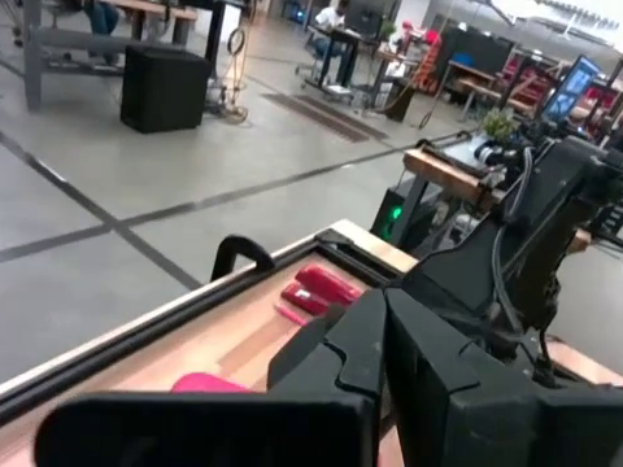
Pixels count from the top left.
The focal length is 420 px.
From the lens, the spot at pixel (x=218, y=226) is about 2.45 m away.
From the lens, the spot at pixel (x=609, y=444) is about 0.03 m away.
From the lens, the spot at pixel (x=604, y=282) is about 3.25 m away.
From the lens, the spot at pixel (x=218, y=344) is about 0.55 m away.
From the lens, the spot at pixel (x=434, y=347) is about 0.07 m away.
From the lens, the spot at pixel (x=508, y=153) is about 1.55 m away.
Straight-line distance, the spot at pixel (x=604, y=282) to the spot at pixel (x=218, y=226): 3.08 m.
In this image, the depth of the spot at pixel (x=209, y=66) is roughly 3.46 m.
